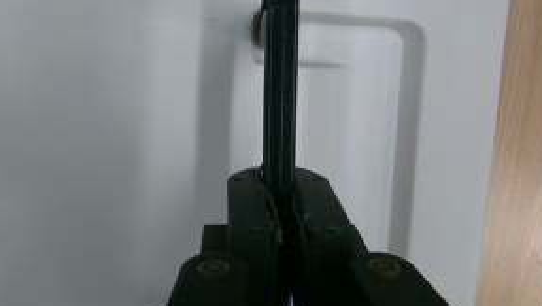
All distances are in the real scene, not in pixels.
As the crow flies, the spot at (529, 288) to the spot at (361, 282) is 35.8 centimetres.
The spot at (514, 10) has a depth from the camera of 32.0 centimetres.
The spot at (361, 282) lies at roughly 6.9 centimetres from the camera.
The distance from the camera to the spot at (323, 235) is 7.8 centimetres.
